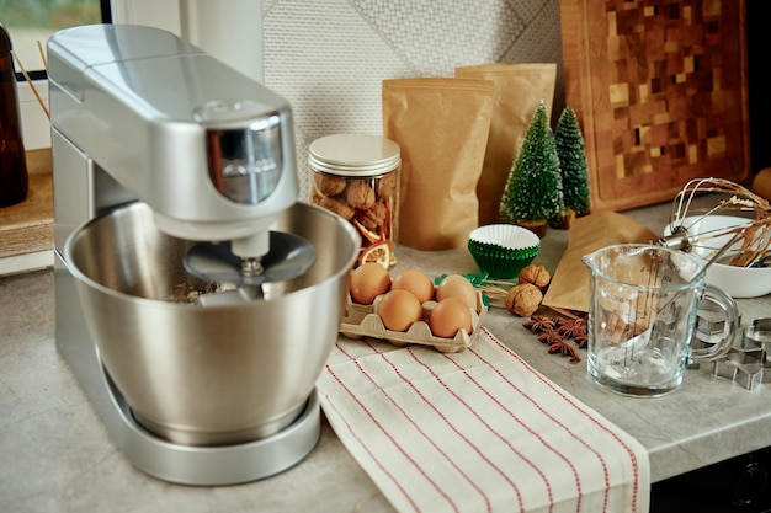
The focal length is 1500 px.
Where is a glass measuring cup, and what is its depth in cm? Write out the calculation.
Position in the image: (649, 318)
Opposite edges: (639, 395), (657, 246)
Size in pixels = √((657 - 639)² + (395 - 246)²) = 150 px
Actual size ≈ 14.0 cm
Distance = focal length · actual size / size in pixels = 1500 · 14.0 / 150 = 140.0 cm
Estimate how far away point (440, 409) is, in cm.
132.9
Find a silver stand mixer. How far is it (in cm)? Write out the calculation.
Position in the image: (192, 228)
Opposite edges: (126, 25), (244, 479)
Size in pixels = √((244 - 126)² + (479 - 25)²) = 469 px
Actual size ≈ 37.4 cm
Distance = focal length · actual size / size in pixels = 1500 · 37.4 / 469 = 119.6 cm
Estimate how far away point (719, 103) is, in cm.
189.7
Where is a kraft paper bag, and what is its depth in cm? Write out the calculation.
Position in the image: (437, 155)
Opposite edges: (436, 250), (439, 78)
Size in pixels = √((439 - 436)² + (250 - 78)²) = 172 px
Actual size ≈ 19.0 cm
Distance = focal length · actual size / size in pixels = 1500 · 19.0 / 172 = 165.7 cm
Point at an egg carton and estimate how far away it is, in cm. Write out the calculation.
Position in the image: (414, 334)
Opposite edges: (341, 322), (478, 332)
Size in pixels = √((478 - 341)² + (332 - 322)²) = 137 px
Actual size ≈ 13.0 cm
Distance = focal length · actual size / size in pixels = 1500 · 13.0 / 137 = 142.3 cm
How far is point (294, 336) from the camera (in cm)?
117.6
